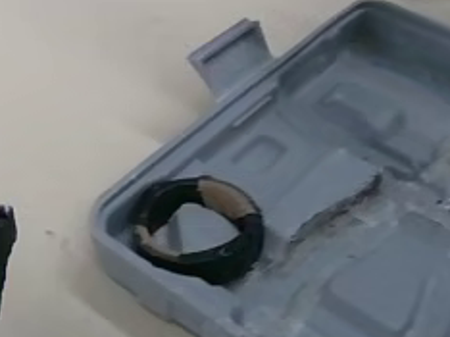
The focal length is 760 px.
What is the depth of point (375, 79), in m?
0.33
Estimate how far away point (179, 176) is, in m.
0.27
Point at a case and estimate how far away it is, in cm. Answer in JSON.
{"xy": [391, 145], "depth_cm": 29.4}
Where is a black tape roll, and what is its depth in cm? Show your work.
Pixel: (224, 262)
Endpoints: (135, 207), (262, 245)
Apparent size = sqrt((262 - 135)^2 + (245 - 207)^2) = 133 px
Physical size ≈ 4.4 cm
Depth = focal length * physical size / apparent size = 760 * 4.4 / 133 = 25.1 cm
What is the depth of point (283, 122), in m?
0.30
